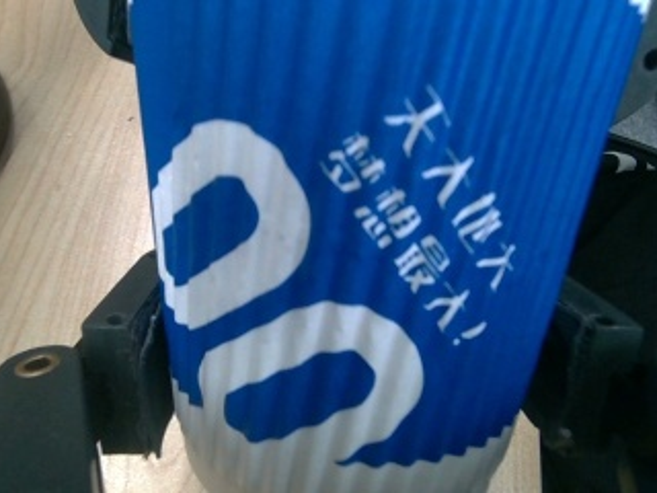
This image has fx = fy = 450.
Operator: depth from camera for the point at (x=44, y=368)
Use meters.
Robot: 0.060
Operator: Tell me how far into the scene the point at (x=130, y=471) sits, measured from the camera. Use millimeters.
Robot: 131
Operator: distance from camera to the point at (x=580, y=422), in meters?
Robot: 0.073
